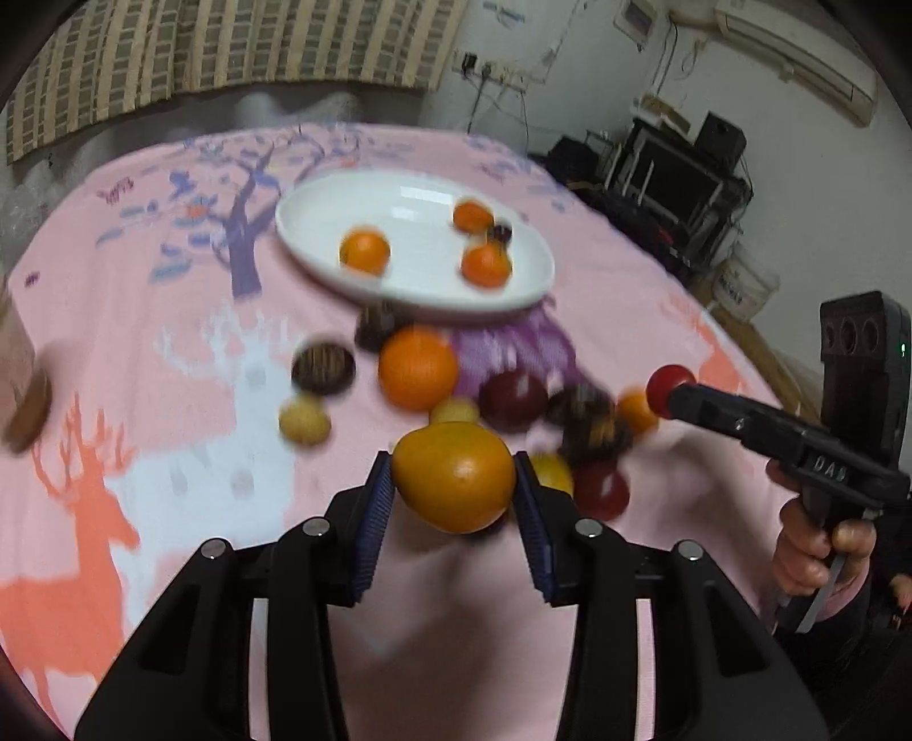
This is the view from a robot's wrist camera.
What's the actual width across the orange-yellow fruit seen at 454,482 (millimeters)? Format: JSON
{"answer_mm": 36}

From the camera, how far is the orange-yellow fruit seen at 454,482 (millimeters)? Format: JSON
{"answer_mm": 98}

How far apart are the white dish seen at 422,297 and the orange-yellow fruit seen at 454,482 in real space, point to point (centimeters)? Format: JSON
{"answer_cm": 14}

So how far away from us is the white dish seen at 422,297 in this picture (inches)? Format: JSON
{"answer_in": 8}

